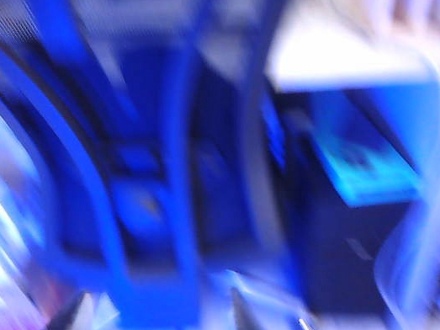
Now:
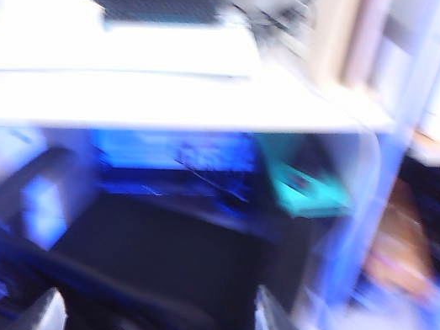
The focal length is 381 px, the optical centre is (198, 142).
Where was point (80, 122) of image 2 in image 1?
hidden
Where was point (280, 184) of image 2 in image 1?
[332, 162]
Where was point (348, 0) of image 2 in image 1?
out of view
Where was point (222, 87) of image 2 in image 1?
hidden
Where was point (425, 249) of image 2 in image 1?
out of view
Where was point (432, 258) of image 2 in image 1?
out of view
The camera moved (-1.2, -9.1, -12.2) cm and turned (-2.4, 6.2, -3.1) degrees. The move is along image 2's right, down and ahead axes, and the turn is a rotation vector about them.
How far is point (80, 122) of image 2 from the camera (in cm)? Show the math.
In image 1: hidden, so can't triangulate
Depth ≈ 75.7 cm
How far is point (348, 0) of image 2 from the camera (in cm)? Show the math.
In image 1: out of view, so can't triangulate
Depth ≈ 72.6 cm
